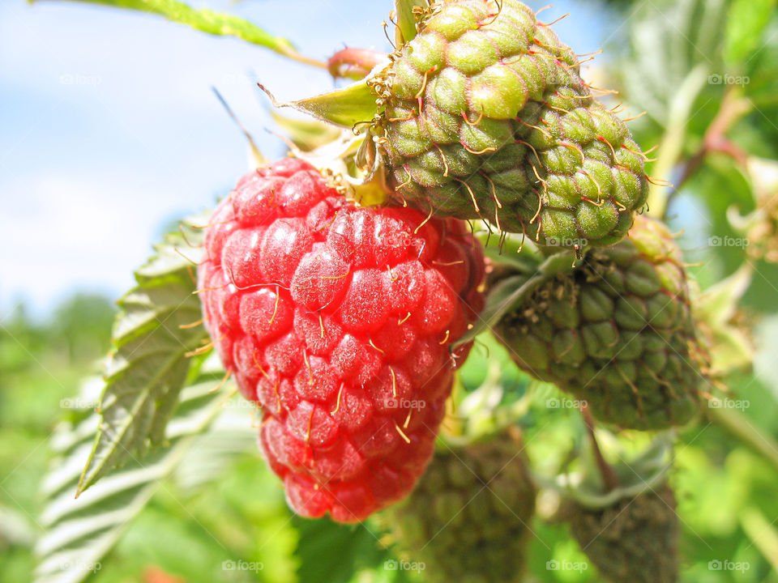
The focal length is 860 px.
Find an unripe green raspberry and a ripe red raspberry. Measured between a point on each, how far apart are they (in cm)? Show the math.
Unripe green raspberry: at (615, 332), depth ≈ 6.5 cm
Ripe red raspberry: at (339, 331), depth ≈ 6.1 cm
Difference in the image plane ≈ 2.1 cm
Depth difference = 6.5 − 6.1 = 0.4 cm
Distance = √(difference in the image plane² + depth difference²) = √(2.1² + 0.4²) = 2.1 cm
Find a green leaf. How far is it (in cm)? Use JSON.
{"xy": [147, 355], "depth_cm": 7.2}
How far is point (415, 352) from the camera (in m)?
0.06
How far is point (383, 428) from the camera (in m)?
0.06
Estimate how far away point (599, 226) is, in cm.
5.5
